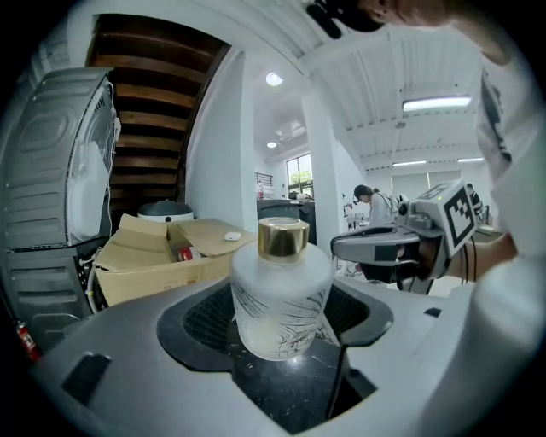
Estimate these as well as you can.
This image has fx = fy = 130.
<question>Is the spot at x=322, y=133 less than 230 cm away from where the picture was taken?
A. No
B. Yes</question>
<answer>B</answer>
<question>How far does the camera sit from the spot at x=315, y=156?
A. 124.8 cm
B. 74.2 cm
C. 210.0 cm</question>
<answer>A</answer>
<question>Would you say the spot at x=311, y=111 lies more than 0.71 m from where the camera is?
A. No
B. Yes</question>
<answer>B</answer>
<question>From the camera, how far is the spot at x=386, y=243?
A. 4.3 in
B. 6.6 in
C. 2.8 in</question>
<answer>A</answer>
